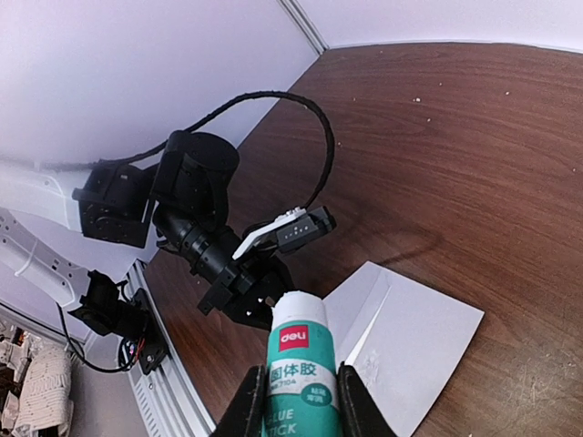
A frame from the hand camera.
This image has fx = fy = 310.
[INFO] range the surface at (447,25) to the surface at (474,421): 60.6 cm
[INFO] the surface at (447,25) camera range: 45.3 cm
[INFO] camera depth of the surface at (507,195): 26.9 cm
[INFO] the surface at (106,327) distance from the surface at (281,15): 78.6 cm
